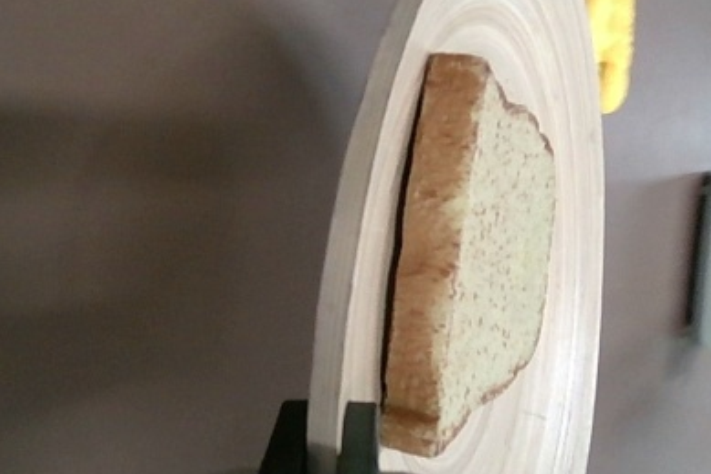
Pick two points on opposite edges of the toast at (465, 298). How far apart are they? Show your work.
Real span ≈ 11.0 cm
Endpoints: (445, 448), (496, 80)
Apparent span = √((496 − 445)² + (448 − 80)²) = 372 px
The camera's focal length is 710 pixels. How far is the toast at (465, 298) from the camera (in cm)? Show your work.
Depth = focal length × real span / apparent span = 710 × 11.0 / 372 = 21.0 cm
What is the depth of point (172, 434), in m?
0.31
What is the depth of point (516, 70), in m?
0.28
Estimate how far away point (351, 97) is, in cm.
38.5
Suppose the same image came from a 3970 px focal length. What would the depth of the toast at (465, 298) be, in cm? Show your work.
Depth = focal length × real span / apparent span = 3970 × 11.0 / 372 = 117.4 cm
